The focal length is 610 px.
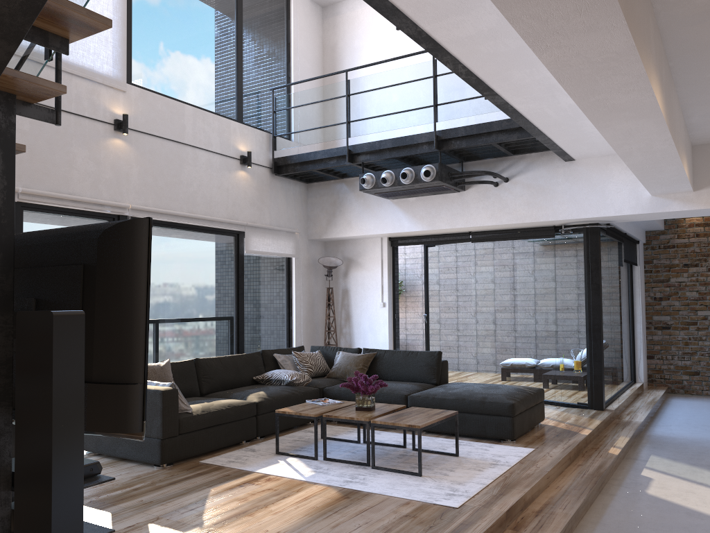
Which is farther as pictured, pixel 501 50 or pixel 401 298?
pixel 401 298

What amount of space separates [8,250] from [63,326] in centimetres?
113

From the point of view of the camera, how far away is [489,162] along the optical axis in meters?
6.92

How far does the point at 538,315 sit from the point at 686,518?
11.6 ft

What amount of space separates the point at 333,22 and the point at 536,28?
6884mm

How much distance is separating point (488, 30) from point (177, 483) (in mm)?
3441

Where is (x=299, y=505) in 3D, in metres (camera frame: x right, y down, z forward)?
(-0.33, 1.37, 3.68)

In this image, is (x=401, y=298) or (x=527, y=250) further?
(x=401, y=298)

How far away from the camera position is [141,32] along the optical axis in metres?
6.06

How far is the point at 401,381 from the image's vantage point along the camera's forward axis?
6.53 meters

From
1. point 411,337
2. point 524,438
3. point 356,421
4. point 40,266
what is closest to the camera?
point 40,266

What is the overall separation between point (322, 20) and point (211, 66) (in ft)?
8.12

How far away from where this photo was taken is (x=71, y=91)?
5318 millimetres

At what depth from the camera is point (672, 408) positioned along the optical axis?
7.90 meters

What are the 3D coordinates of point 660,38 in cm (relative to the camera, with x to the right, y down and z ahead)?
(168, -130, 338)

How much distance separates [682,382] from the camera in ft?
29.6

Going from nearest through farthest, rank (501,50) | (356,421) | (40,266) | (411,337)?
1. (40,266)
2. (501,50)
3. (356,421)
4. (411,337)

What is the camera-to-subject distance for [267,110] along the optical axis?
7.68 metres

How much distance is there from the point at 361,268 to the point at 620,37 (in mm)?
5980

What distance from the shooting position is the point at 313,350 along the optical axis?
723cm

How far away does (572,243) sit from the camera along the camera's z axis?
7.01m

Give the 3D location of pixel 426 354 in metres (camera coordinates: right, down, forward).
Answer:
(0.76, 0.82, 6.47)

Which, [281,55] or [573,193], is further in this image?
[281,55]
